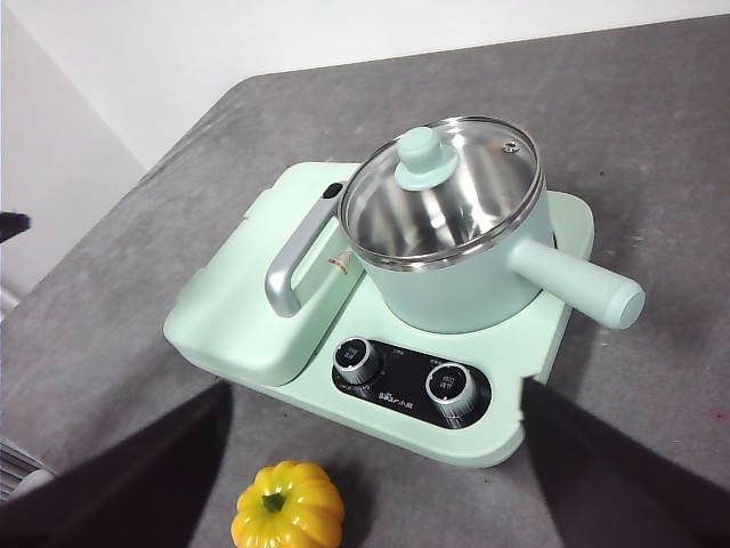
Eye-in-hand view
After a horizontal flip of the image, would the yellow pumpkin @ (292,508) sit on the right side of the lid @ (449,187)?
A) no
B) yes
B
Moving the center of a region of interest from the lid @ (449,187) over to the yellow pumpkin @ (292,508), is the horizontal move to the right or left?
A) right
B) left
B
